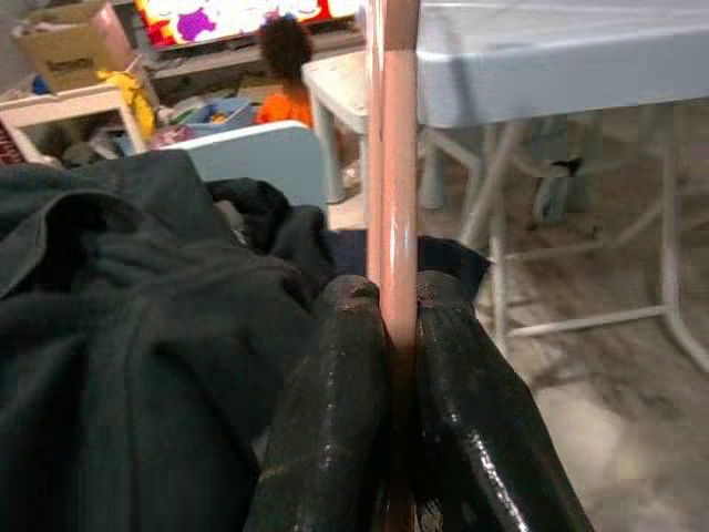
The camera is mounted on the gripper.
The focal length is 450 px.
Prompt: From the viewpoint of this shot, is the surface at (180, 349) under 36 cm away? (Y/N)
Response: Y

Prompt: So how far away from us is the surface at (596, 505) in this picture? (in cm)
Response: About 76.9 cm.

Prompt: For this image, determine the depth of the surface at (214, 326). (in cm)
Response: It's 18.6 cm away.

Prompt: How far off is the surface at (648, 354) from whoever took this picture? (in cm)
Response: About 93.1 cm.

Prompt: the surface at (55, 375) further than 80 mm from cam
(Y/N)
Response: Y

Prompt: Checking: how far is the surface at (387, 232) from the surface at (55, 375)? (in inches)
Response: Somewhere around 6.4 in.

